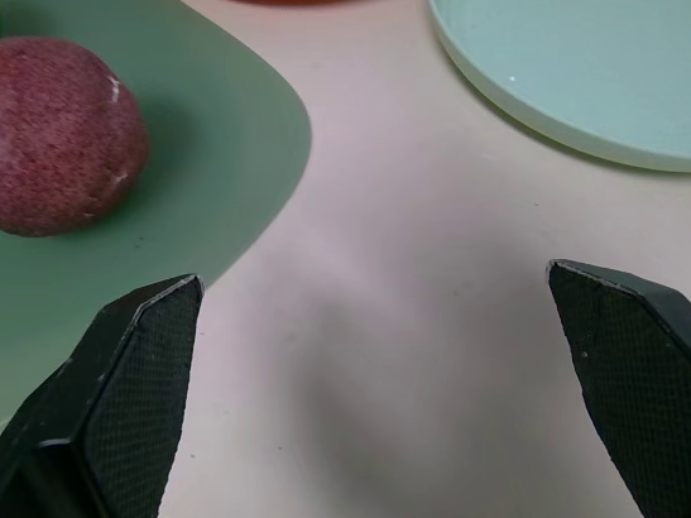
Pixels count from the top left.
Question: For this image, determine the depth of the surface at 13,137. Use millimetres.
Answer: approx. 133 millimetres

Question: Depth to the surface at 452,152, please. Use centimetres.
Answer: approx. 20.6 centimetres

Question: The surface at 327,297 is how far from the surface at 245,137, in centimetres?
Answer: approx. 7.9 centimetres

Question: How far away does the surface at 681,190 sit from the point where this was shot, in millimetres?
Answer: approx. 202 millimetres

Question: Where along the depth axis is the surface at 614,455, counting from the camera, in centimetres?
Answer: approx. 8.0 centimetres

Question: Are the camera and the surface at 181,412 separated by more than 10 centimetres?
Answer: no

